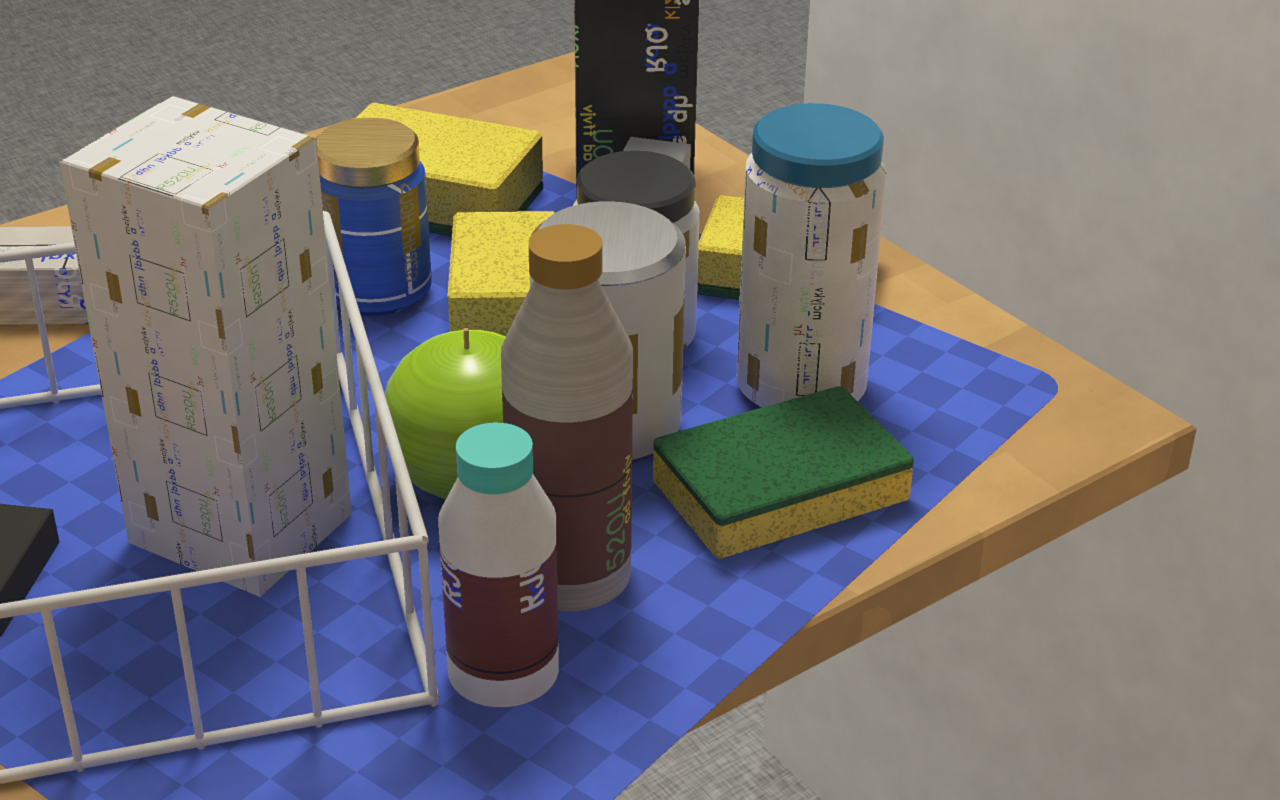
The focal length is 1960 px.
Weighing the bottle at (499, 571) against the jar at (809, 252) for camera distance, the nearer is the bottle.
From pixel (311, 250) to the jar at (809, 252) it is twenty-four centimetres.
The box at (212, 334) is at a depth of eighty centimetres.
